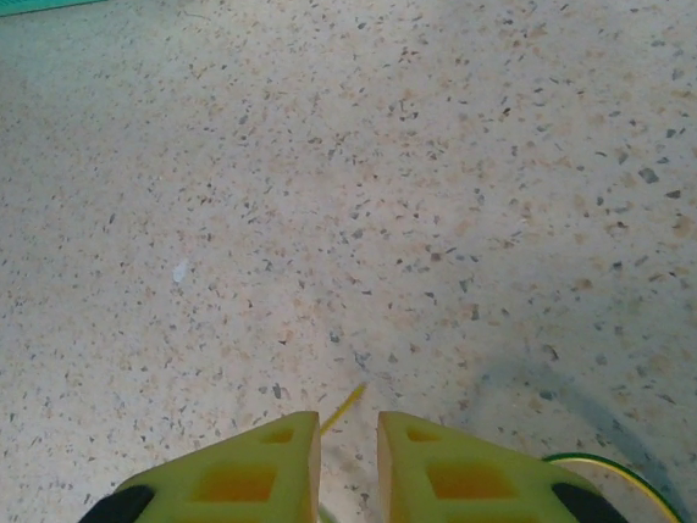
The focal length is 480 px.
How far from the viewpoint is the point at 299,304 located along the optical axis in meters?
0.162

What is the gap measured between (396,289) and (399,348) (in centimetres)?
1.8

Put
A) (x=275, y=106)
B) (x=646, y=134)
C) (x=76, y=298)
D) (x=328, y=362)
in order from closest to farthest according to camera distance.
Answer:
(x=646, y=134) < (x=328, y=362) < (x=275, y=106) < (x=76, y=298)

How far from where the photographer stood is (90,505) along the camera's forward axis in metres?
0.180

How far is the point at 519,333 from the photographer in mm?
126

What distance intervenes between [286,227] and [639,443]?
0.123 meters

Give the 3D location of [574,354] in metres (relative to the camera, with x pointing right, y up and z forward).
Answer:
(0.056, -0.023, 0.118)

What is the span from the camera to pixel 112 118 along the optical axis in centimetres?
26.1

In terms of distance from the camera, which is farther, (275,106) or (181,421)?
(275,106)

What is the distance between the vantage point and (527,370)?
0.400 feet

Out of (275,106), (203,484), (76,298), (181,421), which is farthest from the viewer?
(76,298)

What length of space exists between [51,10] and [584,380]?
1.410 feet

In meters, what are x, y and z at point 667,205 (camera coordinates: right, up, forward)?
(0.079, 0.014, 0.118)

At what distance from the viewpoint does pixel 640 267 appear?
4.60 inches

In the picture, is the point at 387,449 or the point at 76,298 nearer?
the point at 387,449

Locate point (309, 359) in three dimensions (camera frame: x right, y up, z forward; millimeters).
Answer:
(-13, -31, 154)

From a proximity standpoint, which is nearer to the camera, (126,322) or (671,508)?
(671,508)

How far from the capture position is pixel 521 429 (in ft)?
0.388

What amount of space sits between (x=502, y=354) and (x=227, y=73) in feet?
0.581

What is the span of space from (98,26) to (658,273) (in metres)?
0.344

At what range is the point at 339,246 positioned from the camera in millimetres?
161

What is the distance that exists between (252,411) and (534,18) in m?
0.157

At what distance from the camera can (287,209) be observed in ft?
0.584
